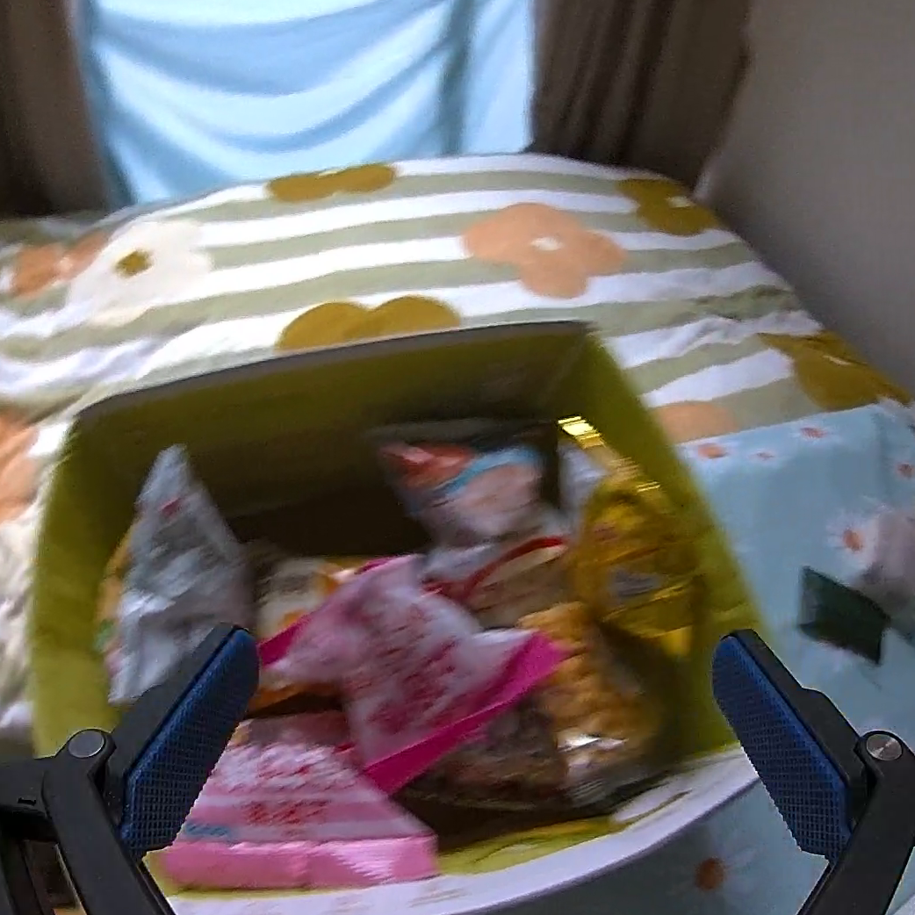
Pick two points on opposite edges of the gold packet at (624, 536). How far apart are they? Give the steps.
True size ≈ 5.3 cm
Edge pixels: (576, 540), (691, 532)
Size in pixels = sqrt((691 - 576)^2 + (540 - 532)^2) = 115 px
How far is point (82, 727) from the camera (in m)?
0.17
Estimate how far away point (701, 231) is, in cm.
99.1
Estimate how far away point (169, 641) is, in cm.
19.9
